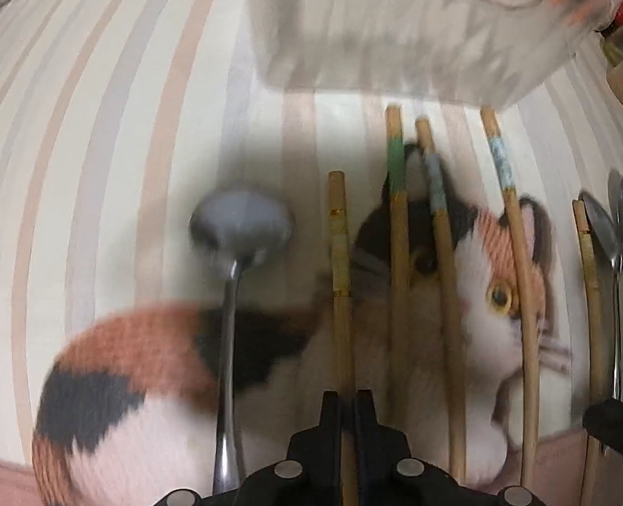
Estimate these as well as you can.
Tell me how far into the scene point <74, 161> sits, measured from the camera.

around 0.162m

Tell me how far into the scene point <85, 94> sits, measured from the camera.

around 0.175m

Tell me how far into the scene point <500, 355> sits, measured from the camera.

around 0.158m

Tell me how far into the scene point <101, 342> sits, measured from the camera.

around 0.137m

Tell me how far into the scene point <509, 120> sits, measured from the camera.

around 0.195m

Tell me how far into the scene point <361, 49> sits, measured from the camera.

around 0.150m

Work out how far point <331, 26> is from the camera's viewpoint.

around 0.133m

